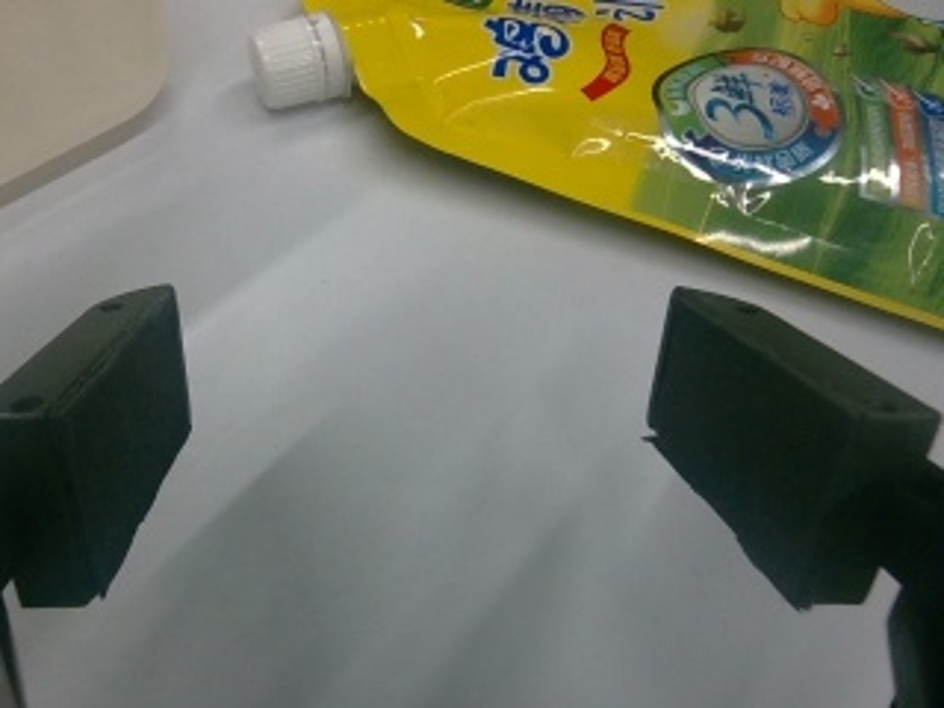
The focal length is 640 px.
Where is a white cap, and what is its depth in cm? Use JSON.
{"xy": [299, 57], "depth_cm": 15.8}
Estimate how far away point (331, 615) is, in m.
0.10
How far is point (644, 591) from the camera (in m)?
0.11
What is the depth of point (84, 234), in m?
0.14
